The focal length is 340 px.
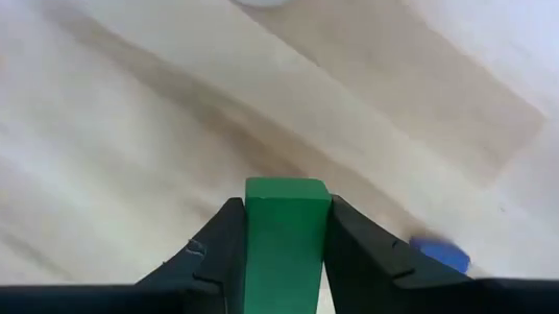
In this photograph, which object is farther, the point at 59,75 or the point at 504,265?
the point at 504,265

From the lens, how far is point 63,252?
0.553ft

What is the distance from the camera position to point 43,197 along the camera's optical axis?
16.2cm

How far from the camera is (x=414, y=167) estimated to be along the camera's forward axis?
162mm

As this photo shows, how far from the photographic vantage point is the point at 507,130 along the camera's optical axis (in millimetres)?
159

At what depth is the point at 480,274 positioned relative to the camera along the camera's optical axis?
0.174 m

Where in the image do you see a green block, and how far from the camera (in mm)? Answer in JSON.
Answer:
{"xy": [282, 247], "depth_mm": 96}

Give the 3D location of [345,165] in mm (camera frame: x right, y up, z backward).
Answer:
(31, -4, -161)

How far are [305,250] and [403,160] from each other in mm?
85

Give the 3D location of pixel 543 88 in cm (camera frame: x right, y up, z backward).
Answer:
(11.5, 3.0, -15.5)

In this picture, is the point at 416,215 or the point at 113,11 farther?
the point at 416,215

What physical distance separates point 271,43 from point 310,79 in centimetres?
2.3

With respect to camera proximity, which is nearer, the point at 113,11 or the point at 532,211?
the point at 113,11

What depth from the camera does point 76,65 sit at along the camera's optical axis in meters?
0.148

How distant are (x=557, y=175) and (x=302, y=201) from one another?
0.462 feet

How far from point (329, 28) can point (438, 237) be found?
0.112 metres

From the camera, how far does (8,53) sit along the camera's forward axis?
0.147 meters

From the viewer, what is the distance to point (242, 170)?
161 millimetres
